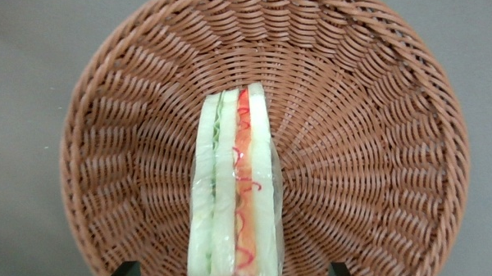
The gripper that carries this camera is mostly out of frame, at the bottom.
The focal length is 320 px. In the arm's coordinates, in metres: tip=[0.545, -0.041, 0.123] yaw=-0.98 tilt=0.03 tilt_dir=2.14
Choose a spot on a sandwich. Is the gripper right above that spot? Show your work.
Sandwich: pixel (235, 211)
Where the gripper would land: (237, 265)
Gap right in the image ≈ -0.003 m
Gap up in the image ≈ 0.022 m
Image right, in the arm's axes = (cos(yaw), sin(yaw)) = (cos(-0.98), sin(-0.98)) = (0.557, -0.830)
Image up, in the arm's axes = (-sin(yaw), cos(yaw)) = (0.830, 0.557)
Move = gap right · image right + gap up · image up = -0.003 · (0.557, -0.830) + 0.022 · (0.830, 0.557) = (0.017, 0.015) m
New position = tip + move = (0.545, -0.041) + (0.017, 0.015) = (0.562, -0.026) m
Distance to move = √(0.017² + 0.015²) = 0.023 m
Lined up (within 0.02 m)? 0.023 ≥ 0.02, so no
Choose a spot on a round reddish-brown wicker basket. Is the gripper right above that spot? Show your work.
Round reddish-brown wicker basket: pixel (374, 128)
Where the gripper would land: (237, 265)
Gap right in the image ≈ 0.103 m
Gap up in the image ≈ 0.064 m
Image right, in the arm's axes = (cos(yaw), sin(yaw)) = (cos(-0.98), sin(-0.98)) = (0.557, -0.830)
Image up, in the arm's axes = (-sin(yaw), cos(yaw)) = (0.830, 0.557)
Move = gap right · image right + gap up · image up = 0.103 · (0.557, -0.830) + 0.064 · (0.830, 0.557) = (0.110, -0.050) m
New position = tip + move = (0.545, -0.041) + (0.110, -0.050) = (0.655, -0.091) m
Distance to move = √(0.110² + (-0.050)²) = 0.121 m
Lined up (within 0.02 m)? 0.121 ≥ 0.02, so no
